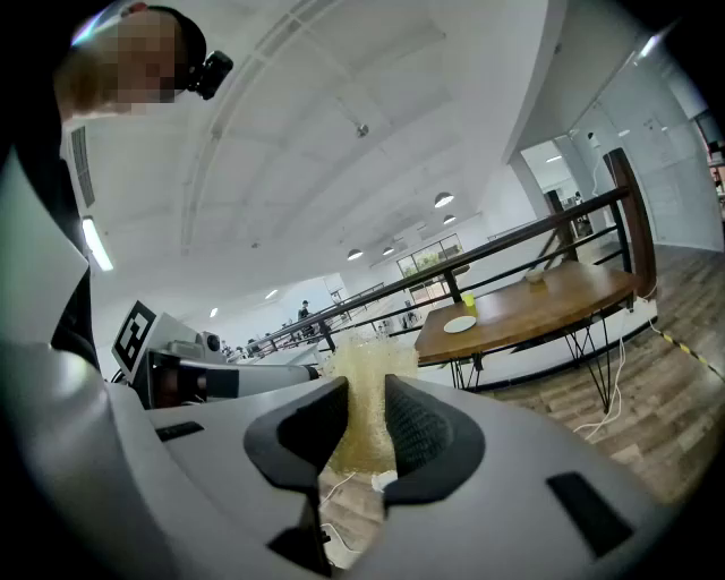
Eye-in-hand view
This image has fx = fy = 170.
Measured from the camera, the plate located at (459, 325) is 0.76 m away.
Measured from the camera, pixel (321, 190) is 3.27 m away.
Measured from the camera, pixel (364, 401) is 0.10 m away.
Measured from the camera, pixel (323, 182) is 3.10 m away.
Measured from the camera, pixel (296, 211) is 3.47 m away.
Measured from the camera, pixel (358, 203) is 4.07 m away.
